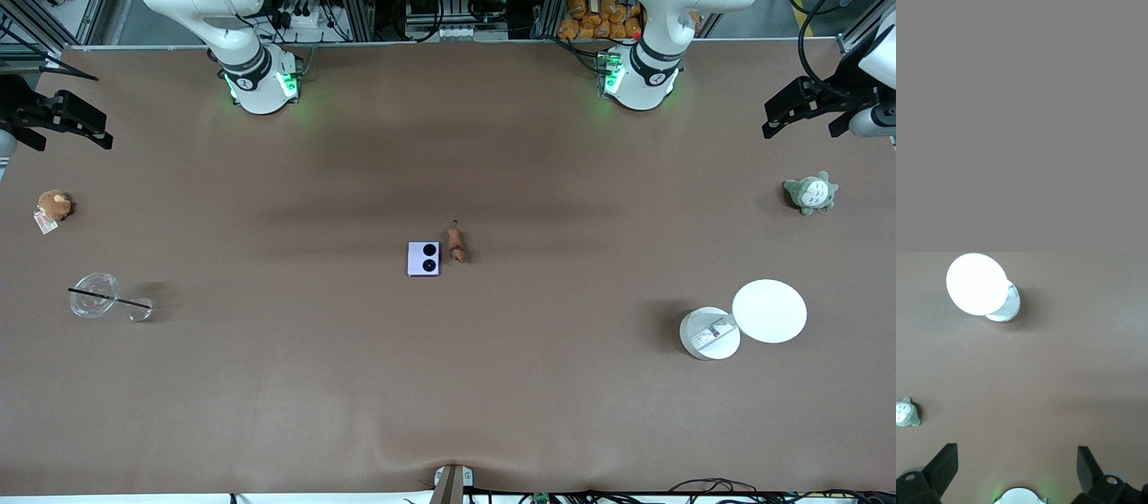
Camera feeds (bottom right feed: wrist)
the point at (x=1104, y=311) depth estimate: 23.5 inches
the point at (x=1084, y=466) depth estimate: 5.0 inches
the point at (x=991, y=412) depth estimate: 26.4 inches
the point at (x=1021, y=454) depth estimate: 27.2 inches
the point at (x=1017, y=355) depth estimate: 25.0 inches
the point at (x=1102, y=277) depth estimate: 22.9 inches
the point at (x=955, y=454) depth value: 5.9 inches
